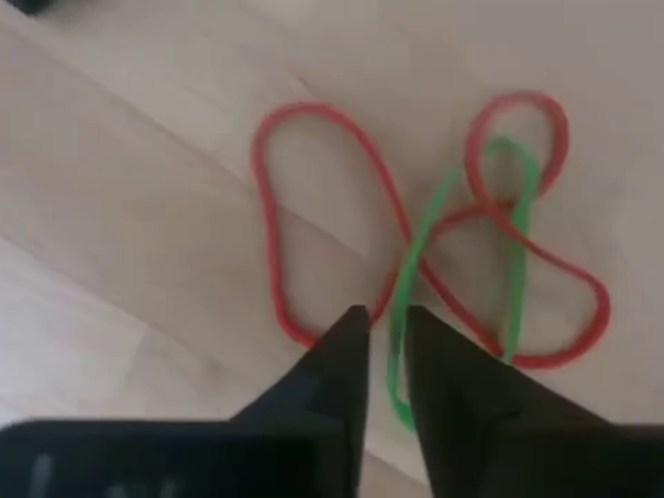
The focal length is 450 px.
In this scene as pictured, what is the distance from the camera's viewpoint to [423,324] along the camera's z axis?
3.46 inches

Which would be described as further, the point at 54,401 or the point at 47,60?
the point at 54,401

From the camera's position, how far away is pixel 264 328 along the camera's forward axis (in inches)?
4.63

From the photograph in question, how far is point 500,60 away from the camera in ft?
0.307

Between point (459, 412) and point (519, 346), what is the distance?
56 mm

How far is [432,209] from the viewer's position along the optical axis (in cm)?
10.3

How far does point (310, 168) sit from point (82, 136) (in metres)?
0.054

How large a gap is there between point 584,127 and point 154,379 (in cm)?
12.5

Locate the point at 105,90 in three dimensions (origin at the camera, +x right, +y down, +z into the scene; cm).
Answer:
(-5.1, -3.6, 10.1)

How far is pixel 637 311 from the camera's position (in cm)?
10.9

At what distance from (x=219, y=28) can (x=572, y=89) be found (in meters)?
0.076

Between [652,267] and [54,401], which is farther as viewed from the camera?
[54,401]

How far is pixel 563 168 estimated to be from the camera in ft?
0.326

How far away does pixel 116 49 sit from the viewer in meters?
0.098

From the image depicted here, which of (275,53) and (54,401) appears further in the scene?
(54,401)

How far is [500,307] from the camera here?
11.1 cm

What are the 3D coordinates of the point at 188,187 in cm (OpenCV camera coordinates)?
(-3.4, -1.5, 10.7)

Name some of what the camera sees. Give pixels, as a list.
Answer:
- red strand (383, 295)
- green rubber band (508, 249)
- red rubber band (314, 208)
